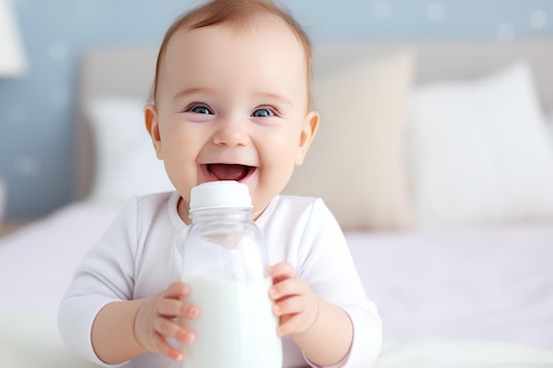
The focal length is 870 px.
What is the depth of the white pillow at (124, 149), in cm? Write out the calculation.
Edges: (123, 97), (123, 201)
Physical span ≈ 32.3 cm
Span in pixels = 201 − 97 = 104 px
Depth = focal length × physical span ÷ span in pixels = 870 × 32.3 ÷ 104 = 270.2 cm
